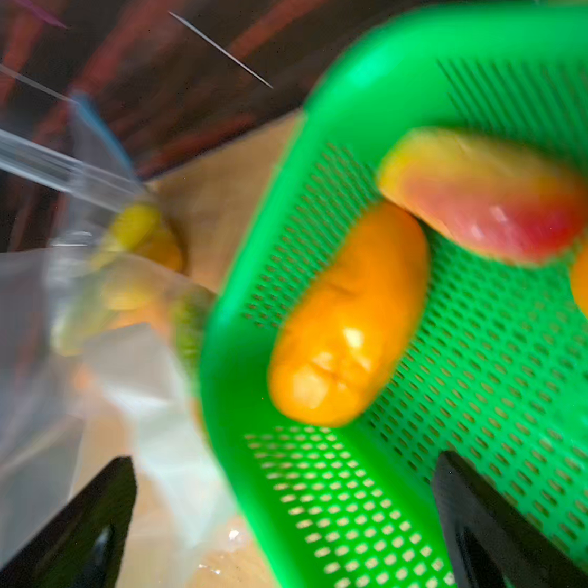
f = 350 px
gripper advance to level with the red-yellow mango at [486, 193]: 11.8 cm
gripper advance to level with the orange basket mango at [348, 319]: 11.7 cm
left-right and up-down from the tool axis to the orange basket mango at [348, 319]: 4.3 cm right and 3.2 cm down
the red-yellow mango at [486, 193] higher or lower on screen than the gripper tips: higher
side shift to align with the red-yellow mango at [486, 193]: 10.7 cm right
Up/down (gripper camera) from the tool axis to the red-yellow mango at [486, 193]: up
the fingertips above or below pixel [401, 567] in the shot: above
